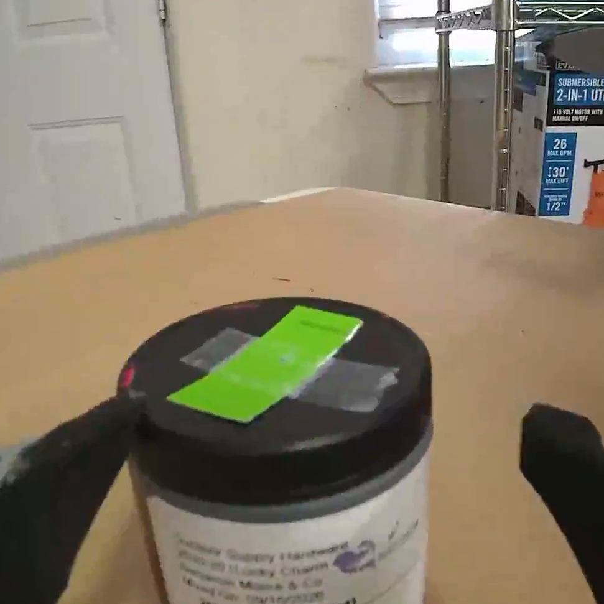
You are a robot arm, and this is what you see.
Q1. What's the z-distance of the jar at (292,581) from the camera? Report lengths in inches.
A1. 4.6

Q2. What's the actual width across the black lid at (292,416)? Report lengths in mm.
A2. 59

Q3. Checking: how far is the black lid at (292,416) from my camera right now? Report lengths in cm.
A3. 11.6

